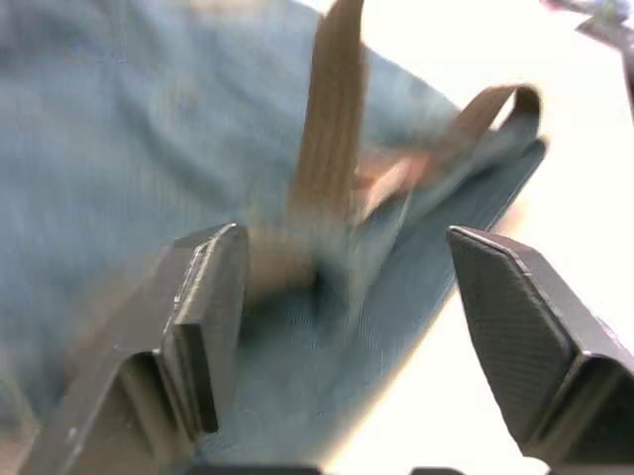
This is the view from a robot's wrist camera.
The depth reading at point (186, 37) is 11in.
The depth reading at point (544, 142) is 11in.
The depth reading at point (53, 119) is 8in.
